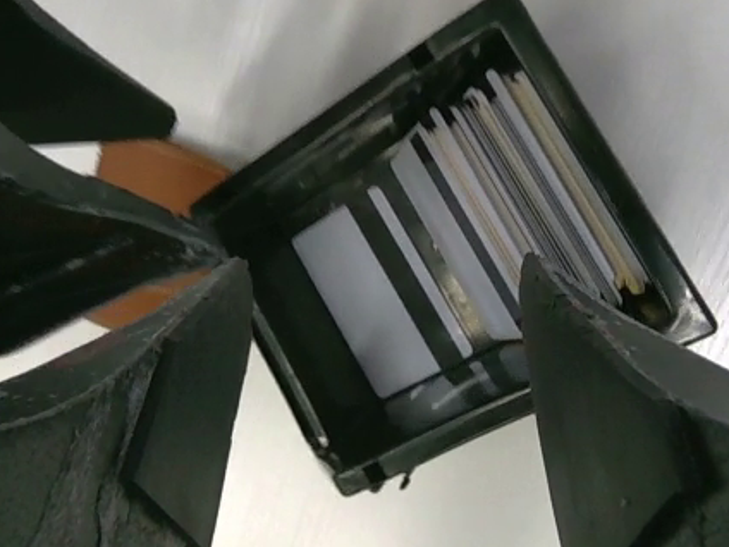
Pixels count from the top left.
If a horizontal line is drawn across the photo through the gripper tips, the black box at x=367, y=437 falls below it.
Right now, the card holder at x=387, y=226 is 158 millimetres from the gripper tips.
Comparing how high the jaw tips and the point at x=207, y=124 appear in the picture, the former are lower.
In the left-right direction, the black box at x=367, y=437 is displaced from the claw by 10 millimetres to the left.
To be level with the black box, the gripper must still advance 10 millimetres.
